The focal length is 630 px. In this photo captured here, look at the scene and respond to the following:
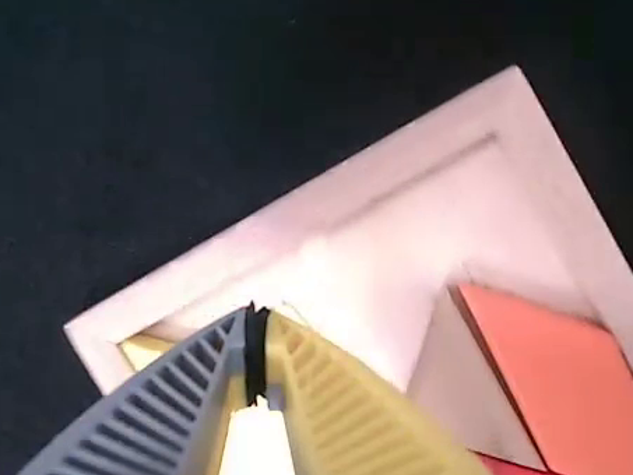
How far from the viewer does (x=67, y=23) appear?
0.500 feet

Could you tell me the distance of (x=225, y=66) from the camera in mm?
151

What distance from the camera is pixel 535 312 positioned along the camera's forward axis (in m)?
0.148

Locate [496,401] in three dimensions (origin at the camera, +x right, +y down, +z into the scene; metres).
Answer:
(0.043, 0.039, 0.155)

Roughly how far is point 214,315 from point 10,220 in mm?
58

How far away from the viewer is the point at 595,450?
0.151 meters

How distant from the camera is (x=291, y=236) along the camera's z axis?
0.504ft

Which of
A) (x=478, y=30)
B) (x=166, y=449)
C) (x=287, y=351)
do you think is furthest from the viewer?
(x=478, y=30)

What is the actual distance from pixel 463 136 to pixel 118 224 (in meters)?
0.087

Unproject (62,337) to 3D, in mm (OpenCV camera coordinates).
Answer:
(-66, 26, 162)

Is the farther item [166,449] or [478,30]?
[478,30]

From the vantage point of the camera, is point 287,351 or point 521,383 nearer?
point 287,351

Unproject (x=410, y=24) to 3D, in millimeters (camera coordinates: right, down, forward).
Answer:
(21, -49, 146)

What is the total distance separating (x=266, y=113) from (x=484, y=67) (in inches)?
2.02

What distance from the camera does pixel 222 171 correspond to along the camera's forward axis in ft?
0.508

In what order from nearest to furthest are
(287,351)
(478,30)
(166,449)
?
(166,449) → (287,351) → (478,30)

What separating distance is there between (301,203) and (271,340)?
43 mm

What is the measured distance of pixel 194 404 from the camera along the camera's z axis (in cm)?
10.1

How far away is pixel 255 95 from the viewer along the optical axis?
0.151 meters

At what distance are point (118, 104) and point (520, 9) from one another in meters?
0.096

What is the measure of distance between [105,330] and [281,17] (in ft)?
0.291

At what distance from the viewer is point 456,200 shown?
0.149 m

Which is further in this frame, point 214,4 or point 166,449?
point 214,4
